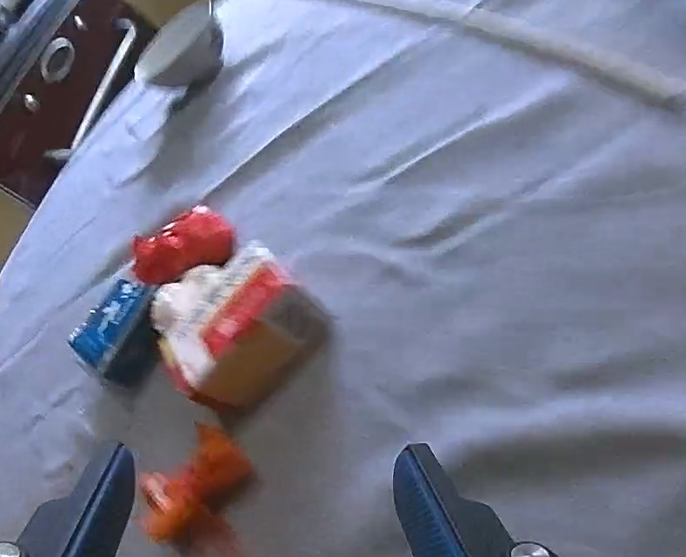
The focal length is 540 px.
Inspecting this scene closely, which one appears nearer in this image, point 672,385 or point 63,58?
point 672,385

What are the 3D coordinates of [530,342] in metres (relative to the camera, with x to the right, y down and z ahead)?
(0.083, 0.027, 0.223)

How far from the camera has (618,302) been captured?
209 millimetres

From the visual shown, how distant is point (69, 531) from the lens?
78 mm

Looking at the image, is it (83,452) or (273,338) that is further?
(83,452)

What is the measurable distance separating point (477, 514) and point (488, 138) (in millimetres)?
242

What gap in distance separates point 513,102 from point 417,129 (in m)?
0.06

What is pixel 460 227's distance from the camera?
27.4 centimetres

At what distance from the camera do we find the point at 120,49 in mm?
947

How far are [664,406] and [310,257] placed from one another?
21.6 centimetres

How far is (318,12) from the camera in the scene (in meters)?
0.48

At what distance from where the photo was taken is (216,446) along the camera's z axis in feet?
0.89

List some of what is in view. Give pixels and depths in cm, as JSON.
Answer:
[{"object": "orange wrapper", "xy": [199, 484], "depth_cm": 26.1}, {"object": "cardboard box", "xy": [260, 341], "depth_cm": 26.9}, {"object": "red wrapper", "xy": [182, 241], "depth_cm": 34.5}]

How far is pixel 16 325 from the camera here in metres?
0.54

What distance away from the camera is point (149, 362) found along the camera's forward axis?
1.191ft

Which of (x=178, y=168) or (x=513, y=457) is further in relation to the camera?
(x=178, y=168)

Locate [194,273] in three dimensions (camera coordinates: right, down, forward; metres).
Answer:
(-0.095, -0.004, 0.335)

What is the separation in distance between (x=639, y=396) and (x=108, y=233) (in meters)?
0.48
